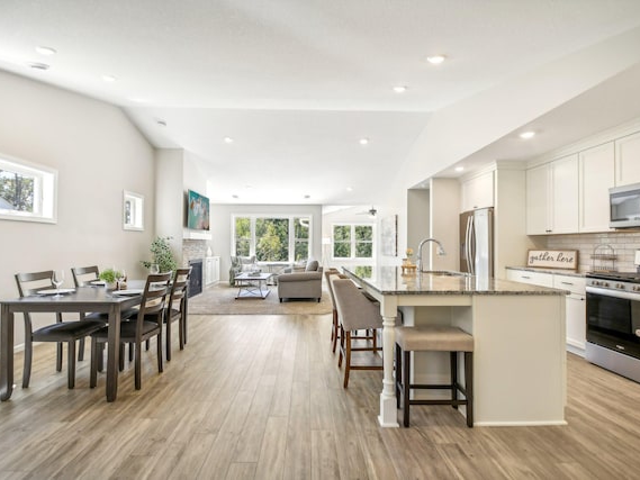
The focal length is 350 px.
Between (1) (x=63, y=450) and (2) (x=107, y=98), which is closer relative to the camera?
(1) (x=63, y=450)

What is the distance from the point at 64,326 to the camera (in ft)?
9.35

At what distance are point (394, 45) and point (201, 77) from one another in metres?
2.10

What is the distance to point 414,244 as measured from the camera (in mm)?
7148

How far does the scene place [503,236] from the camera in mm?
4764

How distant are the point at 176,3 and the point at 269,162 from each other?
16.9 feet

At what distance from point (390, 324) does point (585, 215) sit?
9.88 feet

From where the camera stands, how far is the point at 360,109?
5556 millimetres

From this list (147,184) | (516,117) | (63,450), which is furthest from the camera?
(147,184)

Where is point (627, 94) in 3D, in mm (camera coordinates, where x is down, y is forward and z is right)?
(-1141, 2790, 2412)

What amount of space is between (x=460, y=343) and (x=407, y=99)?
11.7 ft

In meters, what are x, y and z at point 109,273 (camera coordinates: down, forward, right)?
(0.32, 3.26, -2.02)

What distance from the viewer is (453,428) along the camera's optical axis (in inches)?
89.3

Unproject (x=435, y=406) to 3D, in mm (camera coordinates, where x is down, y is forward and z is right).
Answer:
(1244, 2609, 863)

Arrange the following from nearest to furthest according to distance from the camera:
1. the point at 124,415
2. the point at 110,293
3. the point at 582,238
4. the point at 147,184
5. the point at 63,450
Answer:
the point at 63,450 → the point at 124,415 → the point at 110,293 → the point at 582,238 → the point at 147,184

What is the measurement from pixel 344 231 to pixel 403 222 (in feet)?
19.1

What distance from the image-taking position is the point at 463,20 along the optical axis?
2543mm

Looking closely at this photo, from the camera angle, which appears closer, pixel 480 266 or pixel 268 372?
pixel 268 372

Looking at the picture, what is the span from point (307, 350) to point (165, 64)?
11.0 ft

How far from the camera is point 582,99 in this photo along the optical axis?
2876mm

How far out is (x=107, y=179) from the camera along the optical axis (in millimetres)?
5245

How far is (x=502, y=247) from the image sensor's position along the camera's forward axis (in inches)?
188

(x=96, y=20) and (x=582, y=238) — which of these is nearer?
(x=96, y=20)
